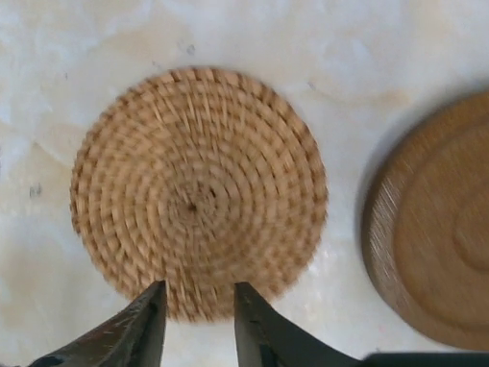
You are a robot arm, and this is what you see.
Decreasing the gripper's distance from the wooden coaster at (438, 234) requires a lateral move to the right.
If the woven coaster at (200, 191) were picked up and set down at the wooden coaster at (438, 234), it would have traveled across the image to the right.
